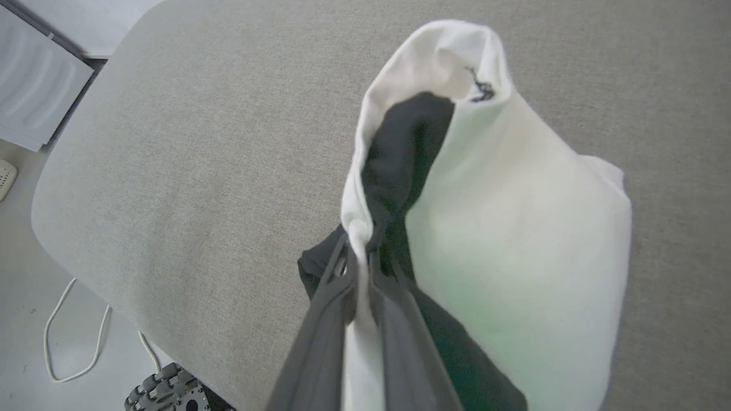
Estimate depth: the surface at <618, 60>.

0.205 m

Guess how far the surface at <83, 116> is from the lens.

0.414 m

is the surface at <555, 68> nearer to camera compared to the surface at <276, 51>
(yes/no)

yes

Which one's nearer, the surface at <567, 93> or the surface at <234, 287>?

the surface at <567, 93>

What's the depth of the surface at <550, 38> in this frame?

0.228 m

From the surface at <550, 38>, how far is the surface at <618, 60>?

0.053 m

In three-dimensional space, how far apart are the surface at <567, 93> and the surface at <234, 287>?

0.306 m

